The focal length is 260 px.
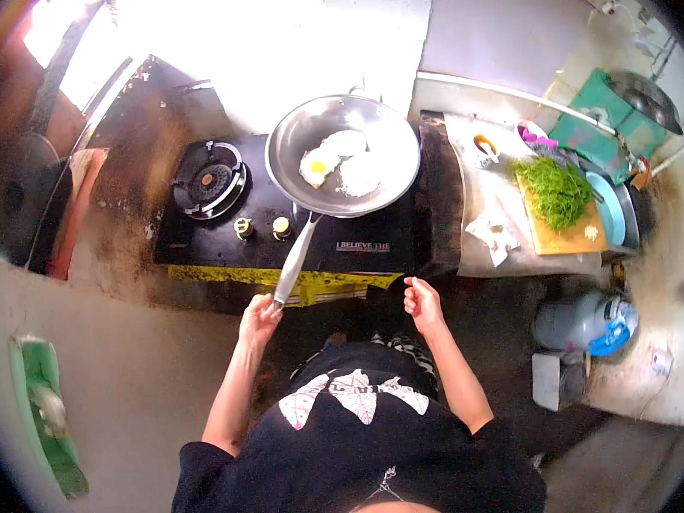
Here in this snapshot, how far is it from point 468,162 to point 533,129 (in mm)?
328

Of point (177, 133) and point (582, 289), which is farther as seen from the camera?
point (582, 289)

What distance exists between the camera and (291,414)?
0.695 ft

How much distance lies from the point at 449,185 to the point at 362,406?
0.60 meters

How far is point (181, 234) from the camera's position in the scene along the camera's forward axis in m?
0.68

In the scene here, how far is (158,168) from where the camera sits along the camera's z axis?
2.173ft

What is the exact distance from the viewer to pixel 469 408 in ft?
1.16

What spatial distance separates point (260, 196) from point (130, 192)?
0.41 meters

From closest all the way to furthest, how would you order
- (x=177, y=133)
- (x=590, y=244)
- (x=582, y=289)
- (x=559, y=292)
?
(x=590, y=244), (x=177, y=133), (x=582, y=289), (x=559, y=292)

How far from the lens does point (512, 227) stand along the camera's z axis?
595 millimetres

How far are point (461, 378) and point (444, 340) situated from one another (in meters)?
0.08

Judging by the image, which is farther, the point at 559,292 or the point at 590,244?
the point at 559,292

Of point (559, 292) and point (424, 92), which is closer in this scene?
point (424, 92)

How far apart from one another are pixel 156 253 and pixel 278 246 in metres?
0.42

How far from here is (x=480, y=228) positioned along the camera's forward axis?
1.953ft

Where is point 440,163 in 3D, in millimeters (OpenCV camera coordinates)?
(272, -257, 657)

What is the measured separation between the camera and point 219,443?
0.997 feet

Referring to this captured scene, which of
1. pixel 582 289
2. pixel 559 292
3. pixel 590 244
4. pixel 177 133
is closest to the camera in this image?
pixel 590 244

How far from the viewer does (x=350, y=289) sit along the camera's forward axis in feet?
3.92

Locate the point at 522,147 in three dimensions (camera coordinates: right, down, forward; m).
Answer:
(0.575, -0.353, 0.637)

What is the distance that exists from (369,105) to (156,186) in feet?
2.23

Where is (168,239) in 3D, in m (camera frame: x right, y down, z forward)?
(-0.535, -0.055, 0.678)

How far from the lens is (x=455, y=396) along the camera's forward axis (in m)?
0.39
